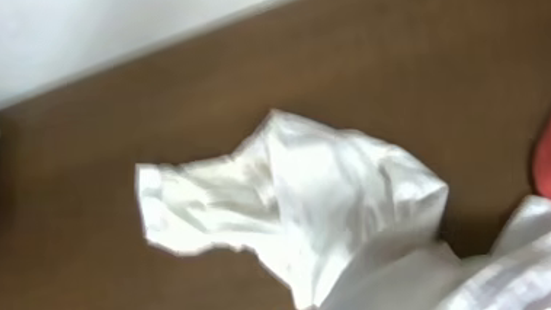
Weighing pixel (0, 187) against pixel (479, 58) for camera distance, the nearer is pixel (479, 58).
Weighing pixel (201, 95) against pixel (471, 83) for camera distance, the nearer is pixel (471, 83).
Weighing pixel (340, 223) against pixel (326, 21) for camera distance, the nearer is pixel (340, 223).
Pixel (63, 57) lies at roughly 74.1 centimetres from the camera.
